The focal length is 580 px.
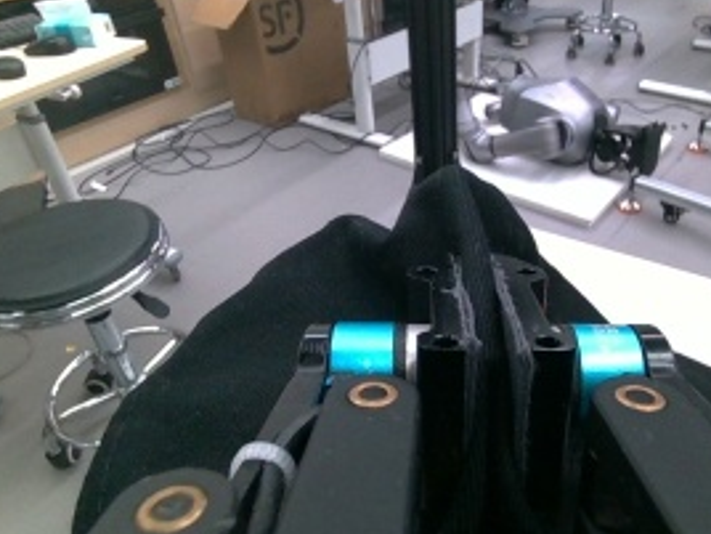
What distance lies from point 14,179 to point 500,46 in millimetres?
2511

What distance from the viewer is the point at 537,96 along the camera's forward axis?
1901 millimetres

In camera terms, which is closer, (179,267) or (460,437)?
(460,437)

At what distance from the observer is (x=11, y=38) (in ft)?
4.674

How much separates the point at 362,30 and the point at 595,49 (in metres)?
1.631

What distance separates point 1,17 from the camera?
2.013m

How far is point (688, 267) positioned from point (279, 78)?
1.740m

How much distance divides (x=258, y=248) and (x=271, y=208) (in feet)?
0.755

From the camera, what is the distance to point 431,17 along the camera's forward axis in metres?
1.295

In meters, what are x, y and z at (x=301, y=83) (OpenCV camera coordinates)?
(-0.226, -0.788, 2.535)

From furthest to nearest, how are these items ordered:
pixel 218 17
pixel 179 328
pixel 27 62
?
pixel 218 17, pixel 179 328, pixel 27 62

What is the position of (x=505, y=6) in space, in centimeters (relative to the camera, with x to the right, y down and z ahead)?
(90.6, -156.6, 341.1)

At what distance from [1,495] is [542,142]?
5.527 feet

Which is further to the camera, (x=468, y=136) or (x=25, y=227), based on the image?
(x=468, y=136)

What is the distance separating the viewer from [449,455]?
0.081 metres

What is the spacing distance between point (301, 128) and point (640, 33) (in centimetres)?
210.7

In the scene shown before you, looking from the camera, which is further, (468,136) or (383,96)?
(383,96)

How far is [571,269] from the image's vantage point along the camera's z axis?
1.886ft

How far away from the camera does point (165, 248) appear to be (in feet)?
3.424

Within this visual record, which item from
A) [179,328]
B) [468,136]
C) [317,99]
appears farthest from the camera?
[317,99]

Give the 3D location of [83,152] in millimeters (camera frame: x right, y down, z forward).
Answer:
(-1086, -459, 2452)

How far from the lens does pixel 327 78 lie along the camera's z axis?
2.605 meters

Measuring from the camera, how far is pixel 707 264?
1.508 meters
